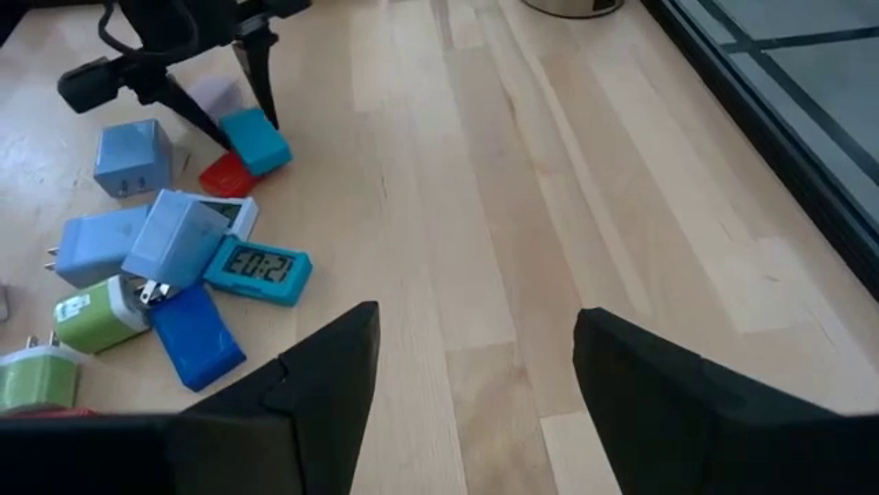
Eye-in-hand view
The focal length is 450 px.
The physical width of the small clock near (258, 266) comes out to 3.8 cm.
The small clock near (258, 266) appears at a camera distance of 30.4 cm.
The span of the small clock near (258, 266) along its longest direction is 6.7 cm.
